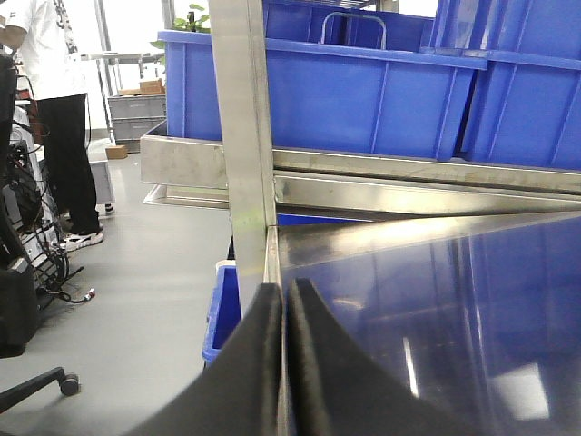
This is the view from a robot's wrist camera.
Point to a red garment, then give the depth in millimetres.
No red garment in view, so I can't say.
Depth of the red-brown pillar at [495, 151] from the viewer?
I don't see the red-brown pillar anywhere in the frame.
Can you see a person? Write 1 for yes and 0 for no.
1
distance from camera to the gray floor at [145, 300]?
roughly 1835 millimetres
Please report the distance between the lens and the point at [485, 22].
roughly 699 millimetres
